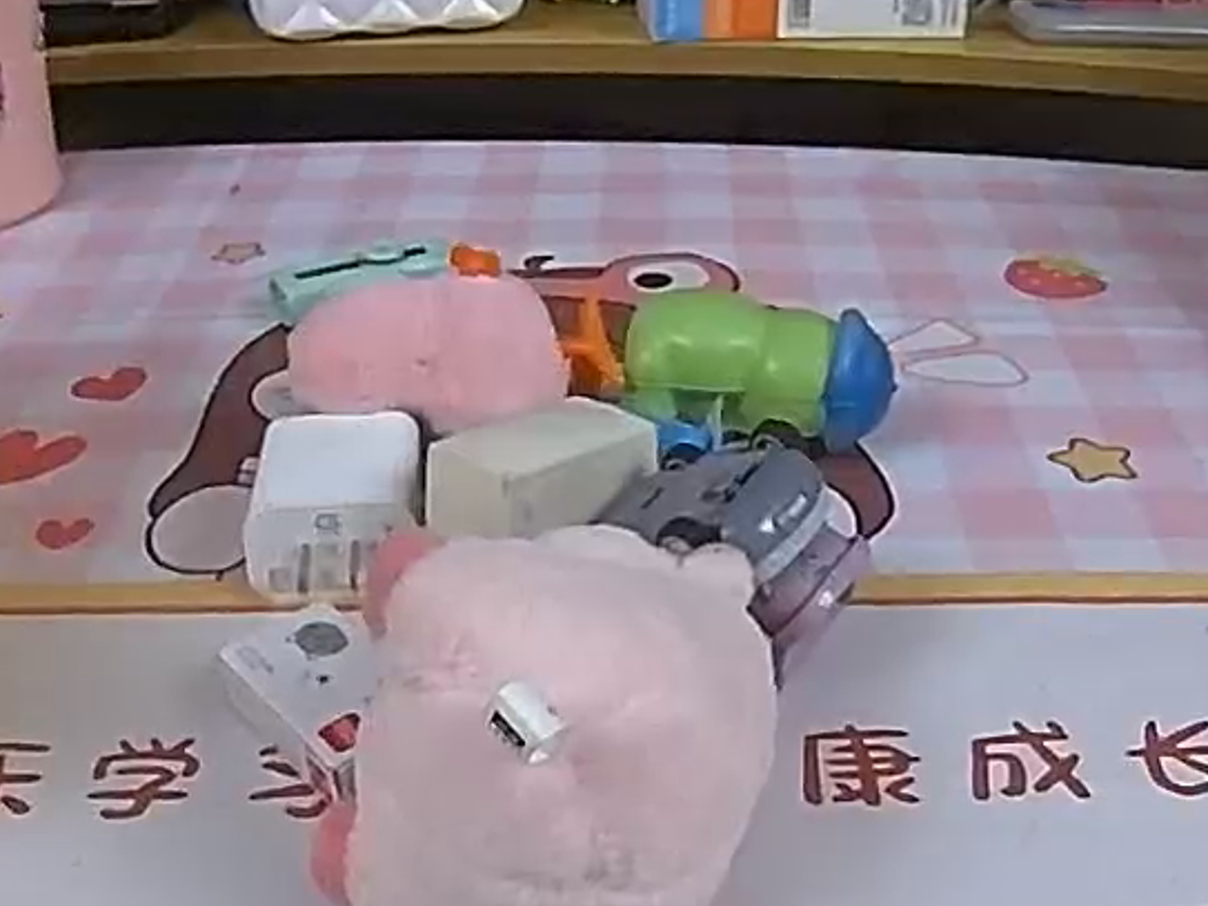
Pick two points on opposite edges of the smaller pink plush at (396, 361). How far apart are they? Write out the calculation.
Physical span ≈ 7.4 cm
Edge pixels: (288, 385), (554, 327)
Span in pixels = √((554 - 288)² + (385 - 327)²) = 272 px
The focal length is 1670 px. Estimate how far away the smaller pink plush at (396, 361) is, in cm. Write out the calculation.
Distance from the camera = focal length × physical span / span in pixels = 1670 × 7.4 / 272 = 45.4 cm
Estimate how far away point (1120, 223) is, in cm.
65.6
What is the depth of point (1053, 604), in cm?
42.1
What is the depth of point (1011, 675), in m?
0.395
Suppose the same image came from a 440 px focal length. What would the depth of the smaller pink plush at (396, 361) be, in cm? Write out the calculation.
Distance from the camera = focal length × physical span / span in pixels = 440 × 7.4 / 272 = 12.0 cm
